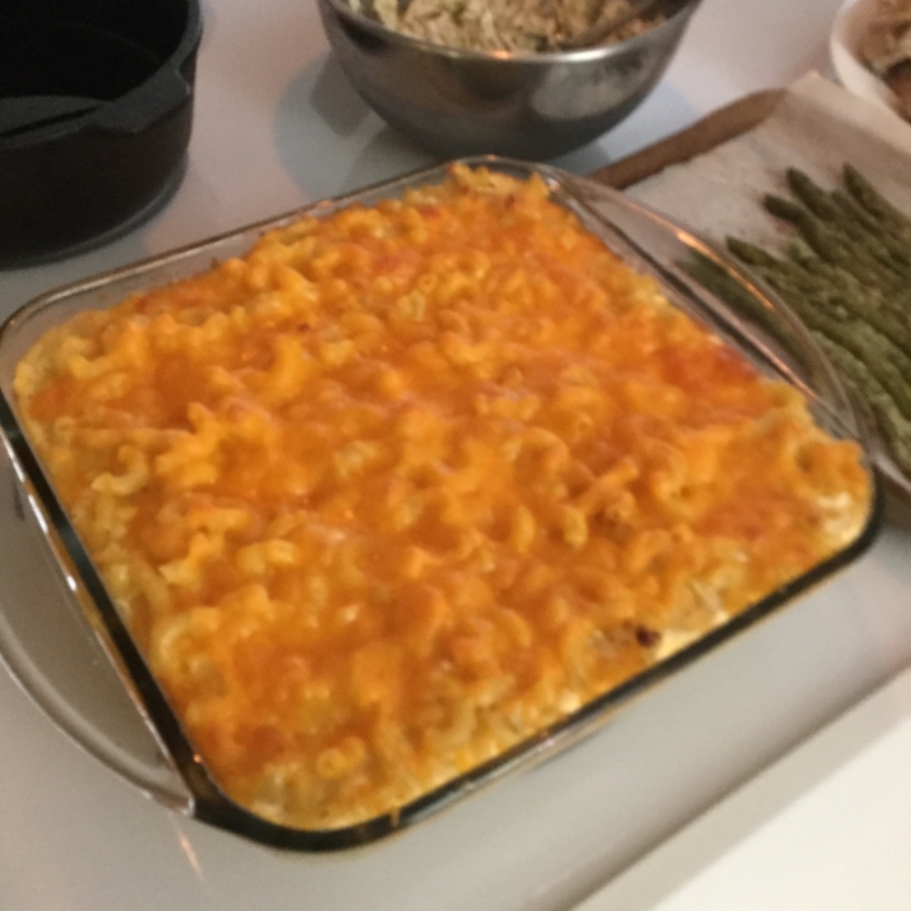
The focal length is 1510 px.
the baked macaroni and cheese how wide
Tell me briefly.
22.5 cm wide.
